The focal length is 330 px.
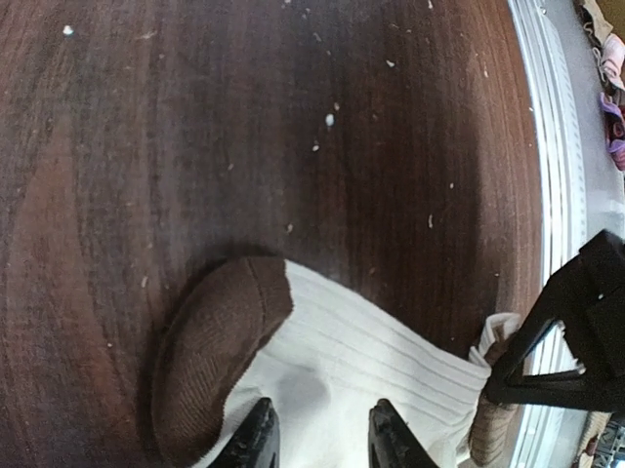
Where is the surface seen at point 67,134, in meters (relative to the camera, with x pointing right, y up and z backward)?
(-0.067, 0.029, -0.066)

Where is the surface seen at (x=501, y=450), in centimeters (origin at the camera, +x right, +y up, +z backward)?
(10.4, -12.0, -14.5)

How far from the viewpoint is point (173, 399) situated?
0.075 metres

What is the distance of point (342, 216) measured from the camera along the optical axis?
4.38 inches

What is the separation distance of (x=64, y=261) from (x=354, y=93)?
0.359ft

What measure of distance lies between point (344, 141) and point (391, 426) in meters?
0.091

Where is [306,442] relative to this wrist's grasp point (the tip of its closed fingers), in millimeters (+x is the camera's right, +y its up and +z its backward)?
(-6, -16, -7)

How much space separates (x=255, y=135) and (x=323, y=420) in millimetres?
98

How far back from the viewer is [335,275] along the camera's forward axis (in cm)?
11.0

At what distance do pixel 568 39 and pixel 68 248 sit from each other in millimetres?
535

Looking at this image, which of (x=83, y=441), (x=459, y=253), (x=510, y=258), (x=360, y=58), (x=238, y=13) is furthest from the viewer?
(x=510, y=258)

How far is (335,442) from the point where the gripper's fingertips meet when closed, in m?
0.025

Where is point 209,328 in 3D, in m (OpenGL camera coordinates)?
(-0.029, -0.022, -0.080)

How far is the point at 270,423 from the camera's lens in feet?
0.275

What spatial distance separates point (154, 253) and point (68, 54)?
2.53 inches

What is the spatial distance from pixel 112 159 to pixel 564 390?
0.616 ft

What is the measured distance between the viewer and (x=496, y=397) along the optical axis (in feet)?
0.470

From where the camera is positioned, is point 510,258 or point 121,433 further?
point 510,258

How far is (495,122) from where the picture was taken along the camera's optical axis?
16.8cm

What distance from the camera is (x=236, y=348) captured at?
83 millimetres

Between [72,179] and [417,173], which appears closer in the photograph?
[72,179]

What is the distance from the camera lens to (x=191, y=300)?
83 mm

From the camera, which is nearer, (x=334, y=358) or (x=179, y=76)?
(x=179, y=76)

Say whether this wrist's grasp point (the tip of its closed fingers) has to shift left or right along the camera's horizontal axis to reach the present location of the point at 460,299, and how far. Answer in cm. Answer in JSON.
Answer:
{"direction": "right", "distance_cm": 6.6}

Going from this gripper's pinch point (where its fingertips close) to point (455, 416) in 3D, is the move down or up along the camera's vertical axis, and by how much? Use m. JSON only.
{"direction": "down", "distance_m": 0.033}

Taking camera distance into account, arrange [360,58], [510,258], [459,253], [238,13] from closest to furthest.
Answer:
[238,13] → [360,58] → [459,253] → [510,258]

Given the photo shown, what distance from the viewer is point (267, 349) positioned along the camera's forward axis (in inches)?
3.74
